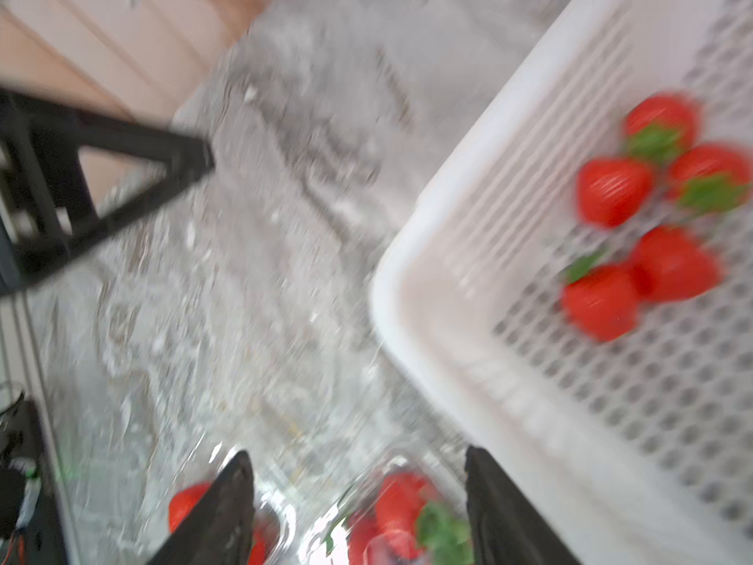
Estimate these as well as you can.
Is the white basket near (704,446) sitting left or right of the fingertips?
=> The answer is right.
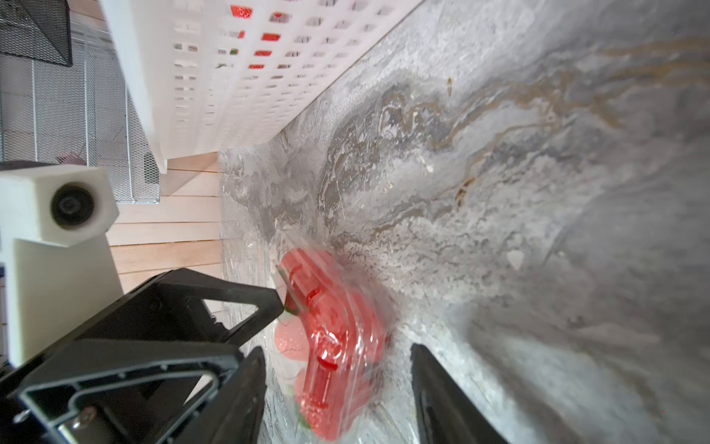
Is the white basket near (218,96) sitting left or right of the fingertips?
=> The answer is left.
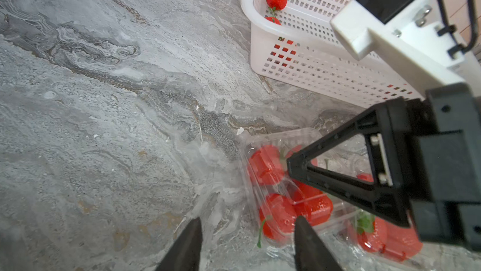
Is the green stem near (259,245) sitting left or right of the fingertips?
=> The answer is right.
